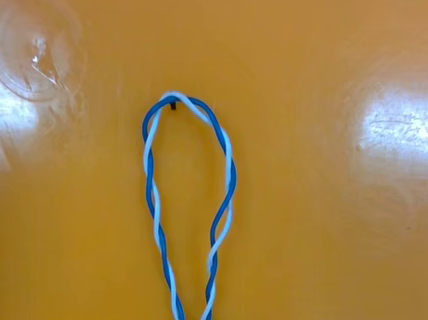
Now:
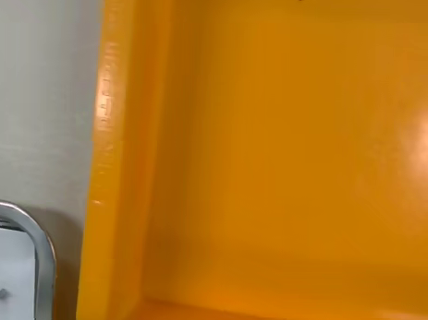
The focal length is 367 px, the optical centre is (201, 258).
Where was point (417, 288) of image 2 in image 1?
out of view
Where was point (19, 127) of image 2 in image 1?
out of view
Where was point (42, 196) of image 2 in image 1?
out of view
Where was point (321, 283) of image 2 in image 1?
out of view
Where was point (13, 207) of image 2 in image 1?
out of view
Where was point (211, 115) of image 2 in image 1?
out of view
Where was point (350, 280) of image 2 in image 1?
out of view
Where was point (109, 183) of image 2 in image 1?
out of view
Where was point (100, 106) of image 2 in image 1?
out of view
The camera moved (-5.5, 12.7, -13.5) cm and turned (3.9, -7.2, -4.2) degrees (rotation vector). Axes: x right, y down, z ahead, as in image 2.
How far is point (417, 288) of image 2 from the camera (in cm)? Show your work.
In image 1: out of view, so can't triangulate
Estimated depth: about 24.6 cm
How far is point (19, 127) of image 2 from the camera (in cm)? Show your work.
In image 1: out of view, so can't triangulate
Estimated depth: about 24.9 cm
